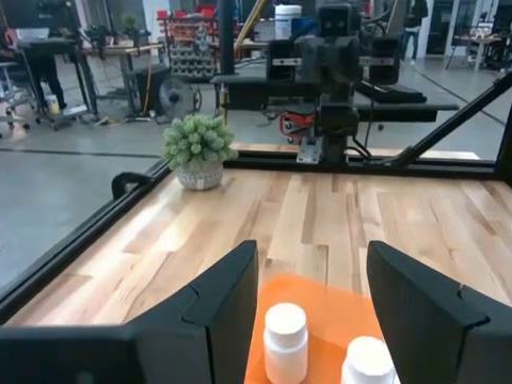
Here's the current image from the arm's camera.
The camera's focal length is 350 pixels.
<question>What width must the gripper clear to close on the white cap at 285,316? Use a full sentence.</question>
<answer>A gripper closing on the white cap at 285,316 needs an opening of about 3.3 centimeters.</answer>
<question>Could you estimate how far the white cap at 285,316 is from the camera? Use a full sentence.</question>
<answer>The distance between the lens and the white cap at 285,316 is 29.7 centimeters.</answer>
